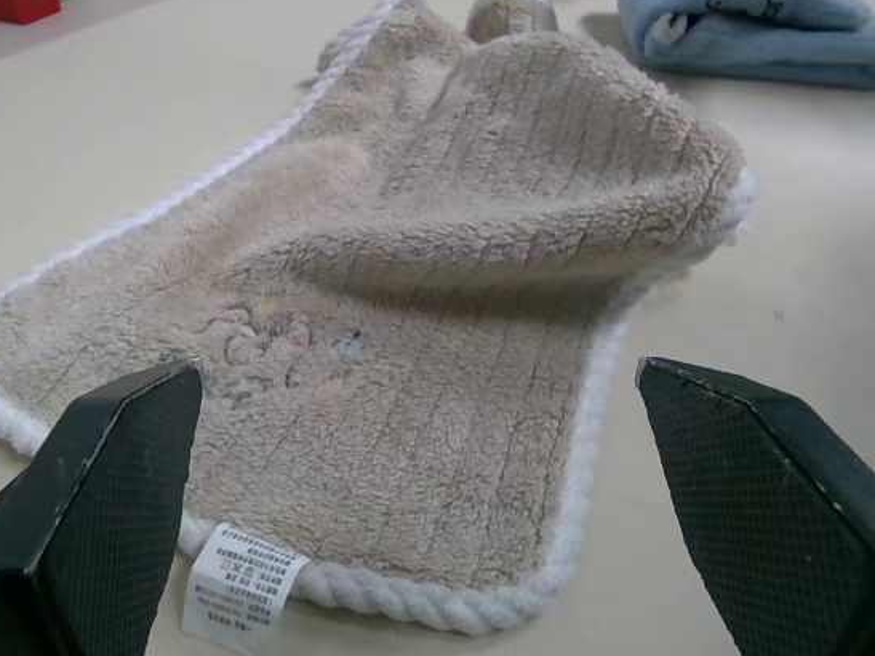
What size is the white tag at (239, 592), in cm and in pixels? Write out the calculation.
Real size ~ 2.2 cm
Opposite edges: (192, 572), (280, 609)
Size in the image = sqrt((280 - 192)**2 + (609 - 572)**2) = 95 px
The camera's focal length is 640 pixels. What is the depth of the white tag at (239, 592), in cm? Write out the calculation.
Distance = focal length * real size / size in the image = 640 * 2.2 / 95 = 14.8 cm
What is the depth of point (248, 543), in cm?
15.0
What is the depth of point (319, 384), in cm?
19.0
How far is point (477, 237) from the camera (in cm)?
19.7
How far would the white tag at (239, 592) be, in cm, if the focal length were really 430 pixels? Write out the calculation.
Distance = focal length * real size / size in the image = 430 * 2.2 / 95 = 10.0 cm
